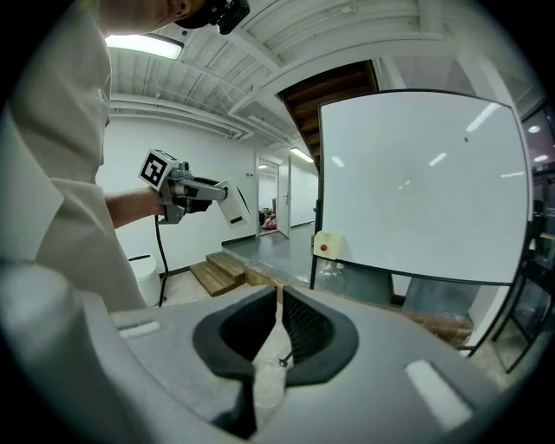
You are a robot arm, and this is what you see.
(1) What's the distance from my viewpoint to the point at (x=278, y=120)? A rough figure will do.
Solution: 220 centimetres
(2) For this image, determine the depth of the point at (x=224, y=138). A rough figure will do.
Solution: 229 centimetres
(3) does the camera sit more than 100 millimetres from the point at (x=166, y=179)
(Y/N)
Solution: Y
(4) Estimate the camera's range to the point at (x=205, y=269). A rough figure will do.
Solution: 187 centimetres
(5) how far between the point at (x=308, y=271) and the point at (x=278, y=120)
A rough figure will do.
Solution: 272 centimetres
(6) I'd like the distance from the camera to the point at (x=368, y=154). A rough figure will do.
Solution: 50 centimetres
